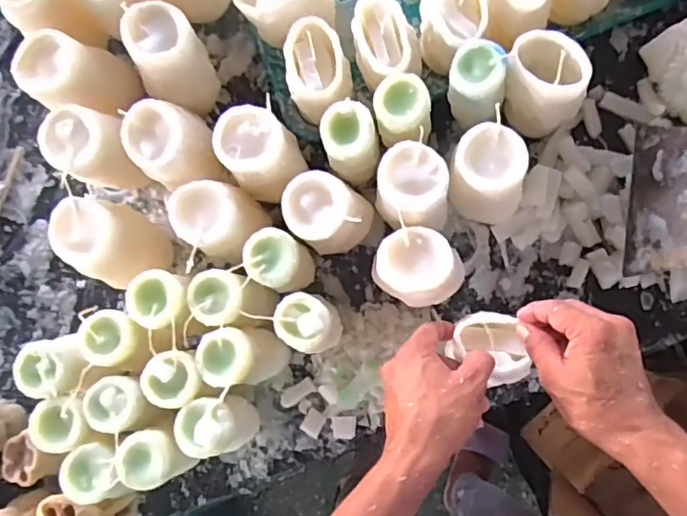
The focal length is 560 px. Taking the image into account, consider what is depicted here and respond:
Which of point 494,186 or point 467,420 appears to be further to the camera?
point 494,186

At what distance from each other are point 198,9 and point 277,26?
86mm

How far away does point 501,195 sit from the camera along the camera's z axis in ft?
1.612

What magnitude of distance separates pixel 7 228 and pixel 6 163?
0.074 meters

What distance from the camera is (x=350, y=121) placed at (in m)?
0.513

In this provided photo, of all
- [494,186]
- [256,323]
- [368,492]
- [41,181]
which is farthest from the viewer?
[41,181]

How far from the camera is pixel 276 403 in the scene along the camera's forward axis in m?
0.597

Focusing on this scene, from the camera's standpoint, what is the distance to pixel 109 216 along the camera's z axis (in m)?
0.543

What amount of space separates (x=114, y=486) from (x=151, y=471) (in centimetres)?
5.3

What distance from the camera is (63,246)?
0.538 meters

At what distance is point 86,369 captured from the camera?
20.60 inches

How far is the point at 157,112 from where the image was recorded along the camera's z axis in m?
0.532

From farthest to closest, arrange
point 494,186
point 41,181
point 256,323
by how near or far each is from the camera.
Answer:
point 41,181, point 256,323, point 494,186

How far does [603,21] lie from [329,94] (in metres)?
0.300

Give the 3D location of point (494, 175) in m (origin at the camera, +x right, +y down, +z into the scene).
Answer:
(0.133, -0.072, 0.487)

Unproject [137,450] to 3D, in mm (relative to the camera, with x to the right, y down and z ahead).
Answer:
(-175, 166, 493)

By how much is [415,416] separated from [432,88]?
360mm

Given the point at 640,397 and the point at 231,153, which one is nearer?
the point at 640,397

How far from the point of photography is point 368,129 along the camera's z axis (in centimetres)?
51.8

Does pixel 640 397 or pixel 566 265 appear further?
pixel 566 265

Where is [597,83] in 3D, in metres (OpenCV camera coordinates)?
(0.270, -0.185, 0.582)

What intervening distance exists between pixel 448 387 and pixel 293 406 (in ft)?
0.741

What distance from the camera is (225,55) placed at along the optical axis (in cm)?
64.3
